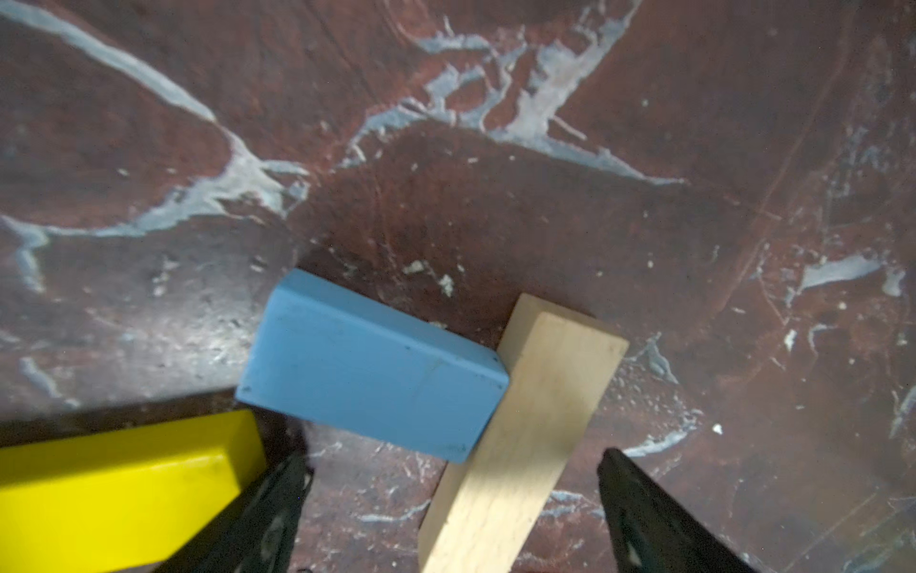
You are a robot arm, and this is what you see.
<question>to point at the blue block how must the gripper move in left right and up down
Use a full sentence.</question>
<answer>Aligning the claw with the blue block in the tool frame takes 2.3 centimetres to the left and 3.7 centimetres up.</answer>
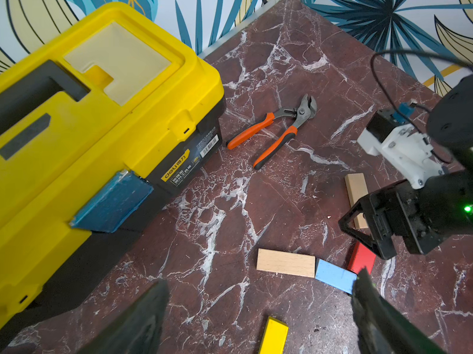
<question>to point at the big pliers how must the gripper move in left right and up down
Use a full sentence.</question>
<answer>Aligning the claw with the big pliers in the tool frame takes 9.3 centimetres to the right and 1.5 centimetres up.</answer>
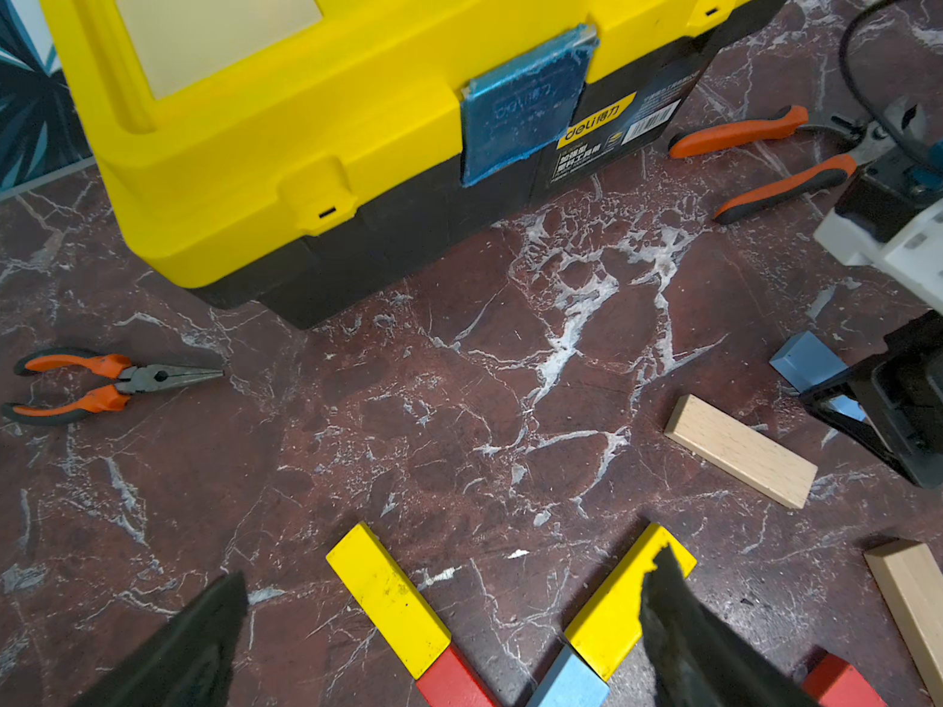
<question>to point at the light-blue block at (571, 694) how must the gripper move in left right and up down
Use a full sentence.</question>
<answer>Aligning the claw with the light-blue block at (571, 694) in the tool frame takes 7.9 centimetres to the right and 19.0 centimetres down.</answer>
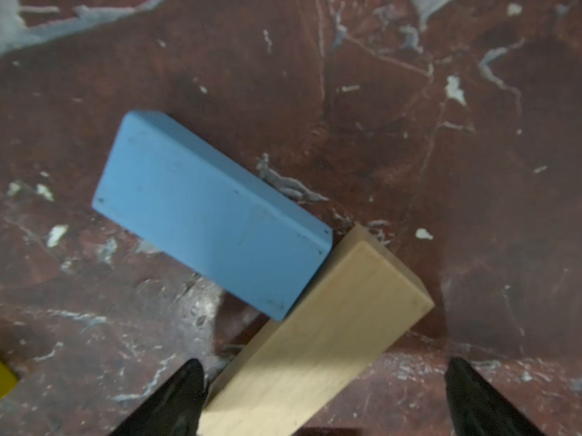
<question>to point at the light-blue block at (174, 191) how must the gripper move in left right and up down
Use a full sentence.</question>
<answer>Aligning the claw with the light-blue block in the tool frame takes 4.0 centimetres to the left and 6.1 centimetres up.</answer>
